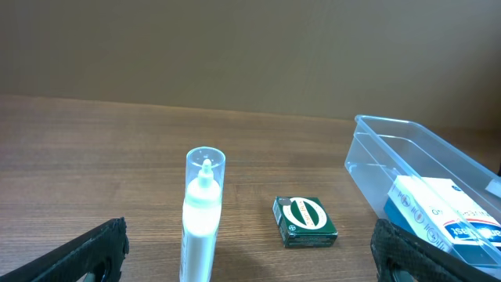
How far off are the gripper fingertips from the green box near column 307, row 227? approx 22.8 centimetres
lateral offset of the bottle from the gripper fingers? For the bottle: 3.7 centimetres to the left.
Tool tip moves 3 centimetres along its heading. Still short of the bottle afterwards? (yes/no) yes
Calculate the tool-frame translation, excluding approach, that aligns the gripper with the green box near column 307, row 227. Shift 6.7 centimetres to the right and 15.2 centimetres down.
